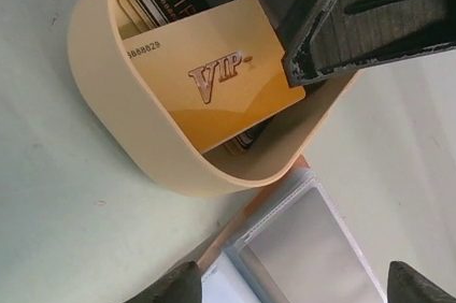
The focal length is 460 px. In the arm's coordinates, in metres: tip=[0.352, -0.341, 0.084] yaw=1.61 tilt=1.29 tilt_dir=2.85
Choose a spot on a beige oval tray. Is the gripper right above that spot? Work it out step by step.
Beige oval tray: at (214, 173)
Where the gripper would land: (164, 287)
Error right in the image ≈ -0.010 m (as if seen from straight overhead; perspective puts the point's pixel right of the landing spot)
Error up in the image ≈ 0.038 m
Image right, in the arm's axes = (cos(yaw), sin(yaw)) = (cos(1.61), sin(1.61)) = (-0.039, 0.999)
Image up, in the arm's axes = (-sin(yaw), cos(yaw)) = (-0.999, -0.039)
Move = error right × image right + error up × image up = -0.010 × (-0.039, 0.999) + 0.038 × (-0.999, -0.039) = (-0.038, -0.011) m
Goal = tip + move = (0.352, -0.341) + (-0.038, -0.011) = (0.314, -0.352) m
Distance to move = √((-0.038)² + (-0.011)²) = 0.040 m
Lined up (within 0.02 m)? 0.040 ≥ 0.02, so no
